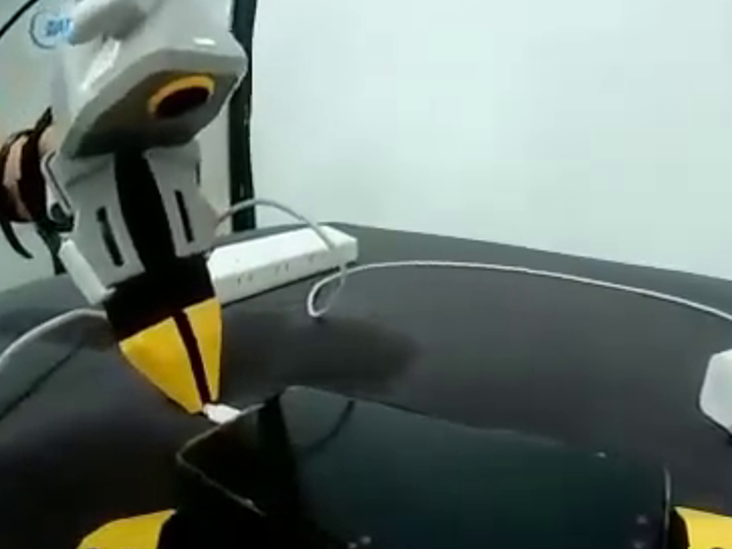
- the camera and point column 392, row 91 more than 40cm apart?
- yep
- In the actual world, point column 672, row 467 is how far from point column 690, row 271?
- 40.8cm
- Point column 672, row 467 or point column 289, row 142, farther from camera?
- point column 289, row 142
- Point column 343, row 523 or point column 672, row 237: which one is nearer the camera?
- point column 343, row 523
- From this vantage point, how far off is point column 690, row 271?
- 40.3cm
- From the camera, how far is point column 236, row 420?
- 13.7cm
